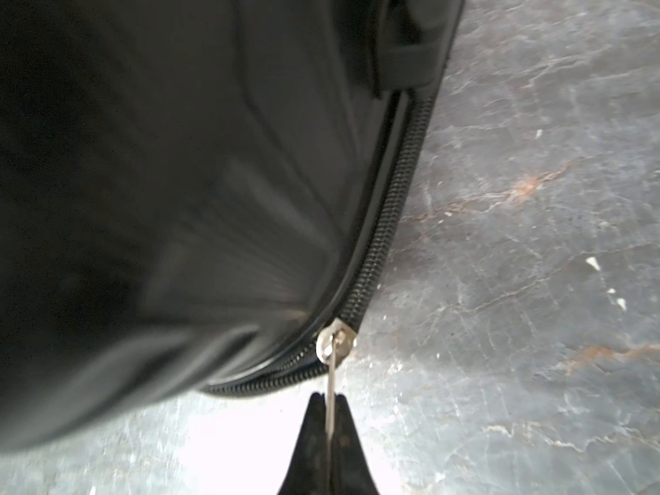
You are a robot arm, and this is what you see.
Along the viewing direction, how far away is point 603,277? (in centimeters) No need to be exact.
It's roughly 16 cm from the lens.
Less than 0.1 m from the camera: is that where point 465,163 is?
nope
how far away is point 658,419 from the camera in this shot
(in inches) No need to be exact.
The camera is 6 in from point 658,419.
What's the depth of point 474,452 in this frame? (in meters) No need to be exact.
Its depth is about 0.16 m.
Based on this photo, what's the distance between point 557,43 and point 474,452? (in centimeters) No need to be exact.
26 cm or so.
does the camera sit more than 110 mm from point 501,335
yep
